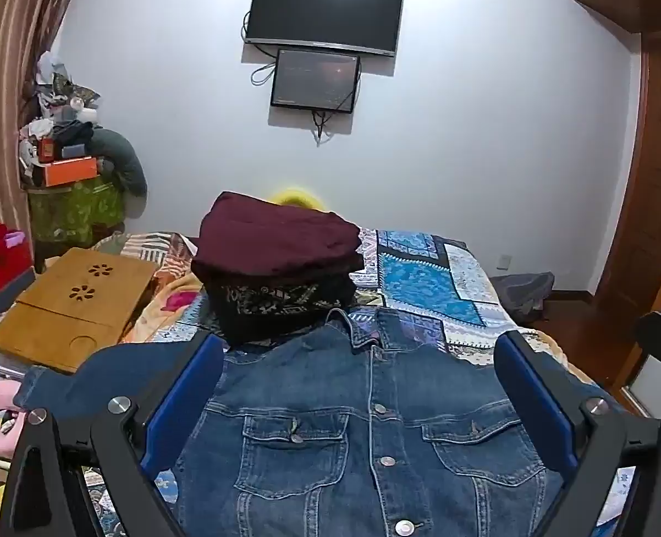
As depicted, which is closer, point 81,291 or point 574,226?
point 81,291

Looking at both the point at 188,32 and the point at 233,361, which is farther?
the point at 188,32

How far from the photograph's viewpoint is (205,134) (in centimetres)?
153.5

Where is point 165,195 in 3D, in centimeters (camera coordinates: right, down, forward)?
(-90.8, -37.7, 166.0)

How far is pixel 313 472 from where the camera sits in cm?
31.2

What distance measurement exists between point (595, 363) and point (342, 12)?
2.17 meters

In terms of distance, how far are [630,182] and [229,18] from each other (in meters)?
2.56

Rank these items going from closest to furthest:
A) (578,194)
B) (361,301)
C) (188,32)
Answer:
1. (361,301)
2. (188,32)
3. (578,194)

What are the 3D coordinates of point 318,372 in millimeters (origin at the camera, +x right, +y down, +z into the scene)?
(-19, 150, 472)

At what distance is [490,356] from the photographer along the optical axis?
1.892ft

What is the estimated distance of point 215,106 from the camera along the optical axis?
1476 mm

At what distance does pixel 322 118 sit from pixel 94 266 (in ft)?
3.93

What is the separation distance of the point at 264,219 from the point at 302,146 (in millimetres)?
1074

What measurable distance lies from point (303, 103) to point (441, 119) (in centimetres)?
69.0

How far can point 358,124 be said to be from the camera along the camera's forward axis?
5.011 feet

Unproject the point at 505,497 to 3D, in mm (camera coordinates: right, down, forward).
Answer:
(158, 224, 237)

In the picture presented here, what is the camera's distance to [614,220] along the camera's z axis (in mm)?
1673

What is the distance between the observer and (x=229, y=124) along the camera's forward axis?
1518 mm

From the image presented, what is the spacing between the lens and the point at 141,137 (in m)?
1.52

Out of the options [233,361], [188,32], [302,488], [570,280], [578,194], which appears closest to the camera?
[302,488]

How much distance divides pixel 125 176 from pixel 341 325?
61.24 inches

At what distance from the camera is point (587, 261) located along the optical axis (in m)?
1.85

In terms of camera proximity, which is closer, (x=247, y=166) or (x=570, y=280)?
(x=247, y=166)
